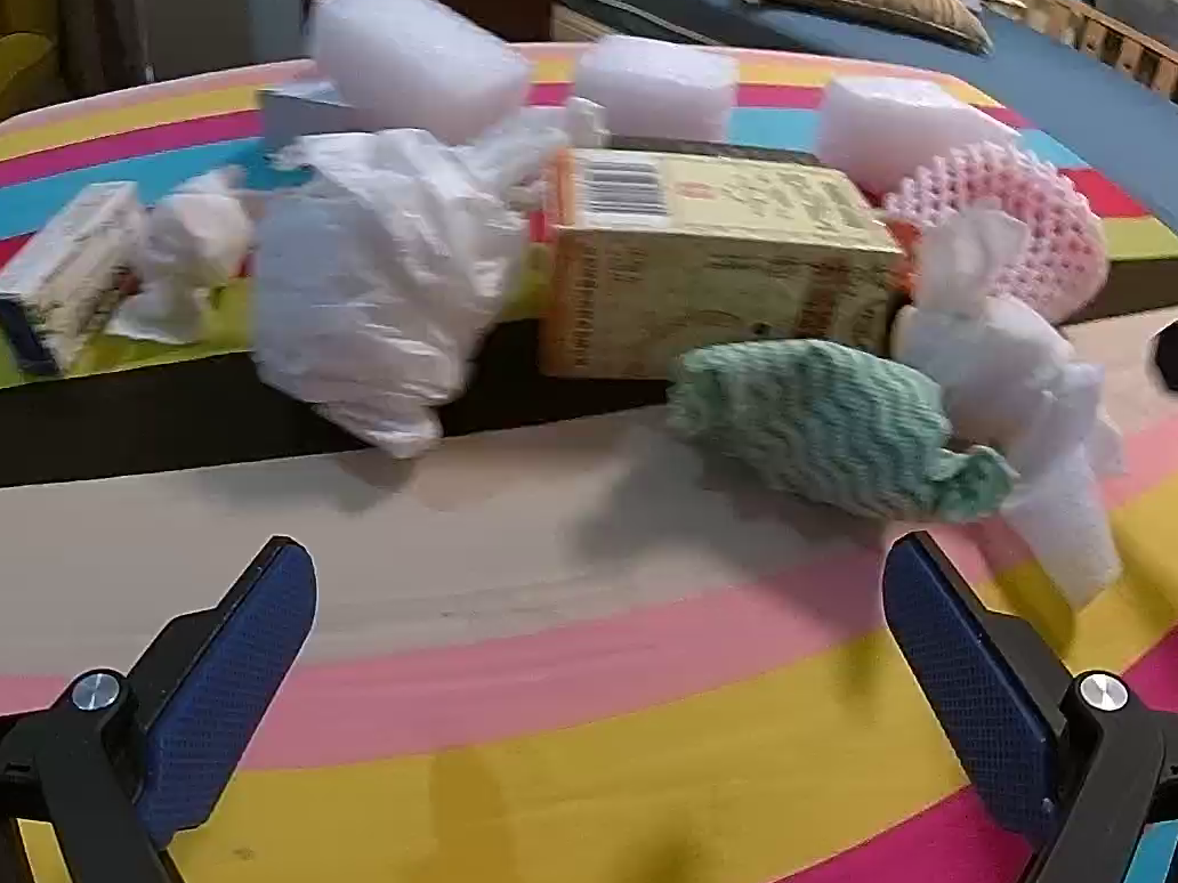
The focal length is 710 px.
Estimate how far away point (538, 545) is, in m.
0.165
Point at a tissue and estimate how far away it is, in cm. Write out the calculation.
Location: (660, 89)
Edges: (575, 79), (735, 102)
Apparent size = √((735 − 575)² + (102 − 79)²) = 162 px
Actual size ≈ 6.8 cm
Distance from the camera = focal length × actual size ÷ apparent size = 710 × 6.8 ÷ 162 = 29.8 cm
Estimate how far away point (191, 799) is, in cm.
6.2
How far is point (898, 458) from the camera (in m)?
0.155
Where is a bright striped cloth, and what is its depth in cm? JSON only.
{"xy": [596, 784], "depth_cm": 12.3}
